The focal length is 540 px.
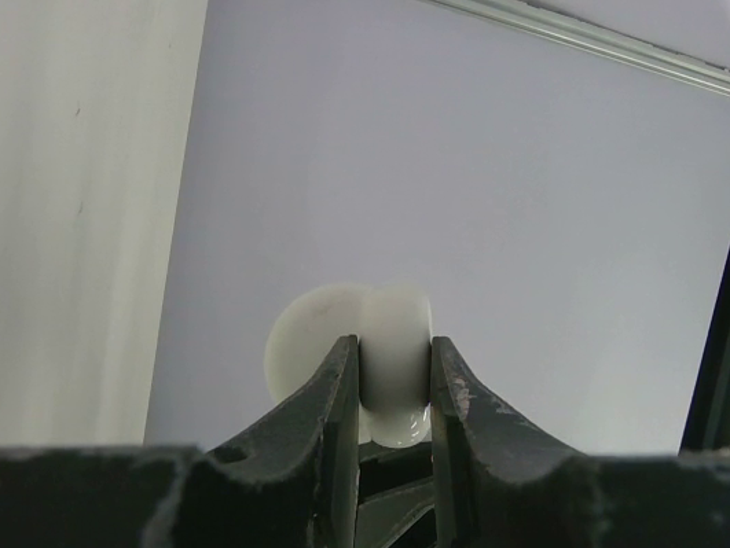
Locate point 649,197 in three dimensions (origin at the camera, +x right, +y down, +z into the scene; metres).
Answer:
(0.476, -0.129, 0.861)

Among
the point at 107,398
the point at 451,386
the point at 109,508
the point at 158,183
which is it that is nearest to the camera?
the point at 109,508

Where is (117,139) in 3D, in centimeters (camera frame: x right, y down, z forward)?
(-16.2, -8.8, 36.2)

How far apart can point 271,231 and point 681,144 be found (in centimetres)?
68.7

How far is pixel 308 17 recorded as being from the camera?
72.3 centimetres

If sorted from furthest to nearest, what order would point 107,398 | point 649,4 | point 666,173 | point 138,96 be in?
point 666,173, point 649,4, point 107,398, point 138,96

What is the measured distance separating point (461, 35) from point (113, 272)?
0.59 metres

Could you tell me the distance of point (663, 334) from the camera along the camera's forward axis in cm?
90.1

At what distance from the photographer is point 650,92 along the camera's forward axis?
2.741ft

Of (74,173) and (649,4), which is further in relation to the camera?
(649,4)

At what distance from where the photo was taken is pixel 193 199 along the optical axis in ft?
2.38

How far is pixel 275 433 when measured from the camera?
8.3 cm

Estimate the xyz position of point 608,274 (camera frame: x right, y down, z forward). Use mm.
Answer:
(405, 0, 864)

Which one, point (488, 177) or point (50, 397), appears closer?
point (50, 397)

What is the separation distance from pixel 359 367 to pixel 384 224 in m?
0.67

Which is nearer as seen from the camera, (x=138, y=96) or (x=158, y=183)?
(x=138, y=96)

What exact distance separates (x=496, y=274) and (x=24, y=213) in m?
0.68

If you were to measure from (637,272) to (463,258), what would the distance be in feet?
1.04

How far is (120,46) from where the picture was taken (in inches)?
13.11

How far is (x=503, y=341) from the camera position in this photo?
84.0 centimetres

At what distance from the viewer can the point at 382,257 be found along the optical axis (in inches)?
30.89

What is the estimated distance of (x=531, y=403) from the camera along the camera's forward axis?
2.837 feet

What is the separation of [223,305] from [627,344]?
66.3cm
